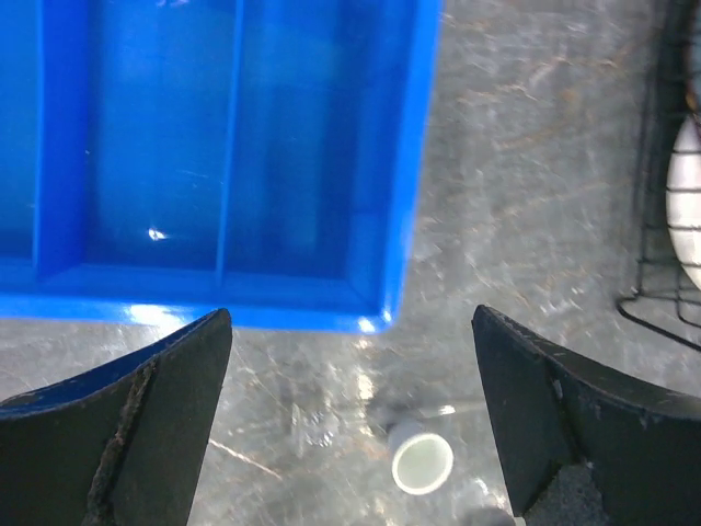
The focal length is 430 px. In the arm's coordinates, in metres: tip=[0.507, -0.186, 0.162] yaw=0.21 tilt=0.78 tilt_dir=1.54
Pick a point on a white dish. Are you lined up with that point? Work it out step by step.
White dish: at (685, 163)
Where the gripper would land if lowered straight down: (303, 266)
Gap right in the image ≈ 0.275 m
Gap up in the image ≈ 0.071 m
Image right, in the arm's axes = (cos(yaw), sin(yaw)) = (cos(0.21), sin(0.21)) = (0.978, 0.208)
Image up, in the arm's axes = (-sin(yaw), cos(yaw)) = (-0.208, 0.978)
Move = gap right × image right + gap up × image up = 0.275 × (0.978, 0.208) + 0.071 × (-0.208, 0.978) = (0.254, 0.127) m
Goal = tip + move = (0.507, -0.186) + (0.254, 0.127) = (0.761, -0.059) m
Distance to move = √(0.254² + 0.127²) = 0.284 m
Lined up (within 0.02 m)? 0.284 ≥ 0.02, so no
